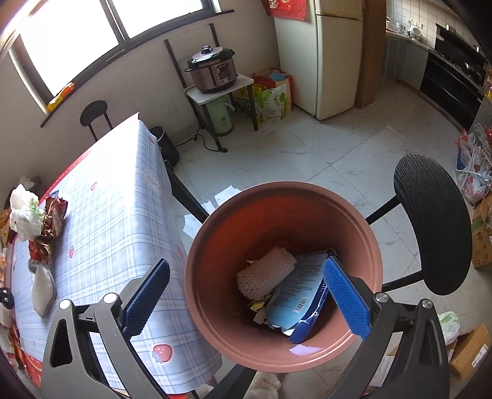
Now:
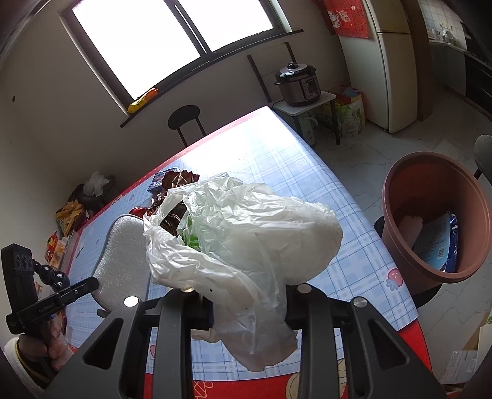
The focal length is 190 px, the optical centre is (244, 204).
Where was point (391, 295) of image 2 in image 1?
[156, 365]
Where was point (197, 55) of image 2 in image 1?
[116, 43]
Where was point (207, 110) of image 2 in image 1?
[117, 102]
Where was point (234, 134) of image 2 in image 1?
[100, 153]
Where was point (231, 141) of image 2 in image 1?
[95, 162]
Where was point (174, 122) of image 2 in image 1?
[85, 119]
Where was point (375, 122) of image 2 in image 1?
[302, 107]
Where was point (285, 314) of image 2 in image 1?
on the gripper
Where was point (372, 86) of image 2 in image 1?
[302, 70]
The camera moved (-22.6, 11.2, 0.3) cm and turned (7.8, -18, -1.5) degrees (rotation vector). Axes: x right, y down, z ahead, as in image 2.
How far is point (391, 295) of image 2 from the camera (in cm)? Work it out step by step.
Match in image 1: (156, 365)
Lens distortion: too large to triangulate
Estimated depth ≈ 14.2 cm
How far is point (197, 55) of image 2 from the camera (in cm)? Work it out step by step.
Match in image 1: (116, 43)
Lens distortion: too large to triangulate
Estimated depth ≈ 108.0 cm
